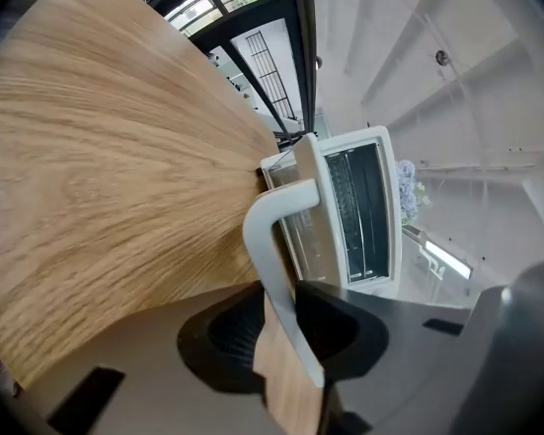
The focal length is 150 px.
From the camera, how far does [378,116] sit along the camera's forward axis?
142.01 inches

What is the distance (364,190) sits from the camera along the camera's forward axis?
247 mm

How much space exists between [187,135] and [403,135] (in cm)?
485.4

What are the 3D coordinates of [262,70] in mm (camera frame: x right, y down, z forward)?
(-486, -6257, 4675)

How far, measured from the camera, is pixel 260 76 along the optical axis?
486.4cm

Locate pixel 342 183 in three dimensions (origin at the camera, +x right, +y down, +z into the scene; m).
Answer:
(0.131, -0.062, 0.256)

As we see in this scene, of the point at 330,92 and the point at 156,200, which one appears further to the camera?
the point at 330,92

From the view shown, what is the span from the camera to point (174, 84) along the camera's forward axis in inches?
4.39

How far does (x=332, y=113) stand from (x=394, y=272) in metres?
6.640

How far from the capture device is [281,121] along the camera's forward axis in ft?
2.883

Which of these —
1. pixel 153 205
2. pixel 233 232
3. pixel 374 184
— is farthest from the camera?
pixel 374 184

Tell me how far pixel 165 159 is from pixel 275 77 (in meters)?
7.520

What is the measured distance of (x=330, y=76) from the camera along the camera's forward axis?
420.6 cm

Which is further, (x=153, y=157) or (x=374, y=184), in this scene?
(x=374, y=184)

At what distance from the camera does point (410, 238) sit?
2629mm

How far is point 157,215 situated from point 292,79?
745.1 cm

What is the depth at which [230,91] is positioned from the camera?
269mm

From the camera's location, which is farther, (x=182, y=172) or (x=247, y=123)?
(x=247, y=123)

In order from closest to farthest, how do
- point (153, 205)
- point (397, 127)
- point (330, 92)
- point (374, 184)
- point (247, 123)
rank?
point (153, 205), point (374, 184), point (247, 123), point (397, 127), point (330, 92)

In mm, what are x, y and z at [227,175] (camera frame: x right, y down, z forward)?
(-62, -59, 198)

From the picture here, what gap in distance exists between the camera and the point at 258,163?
0.344 m

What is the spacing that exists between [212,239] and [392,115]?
5173mm

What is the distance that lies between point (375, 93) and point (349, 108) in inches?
58.67
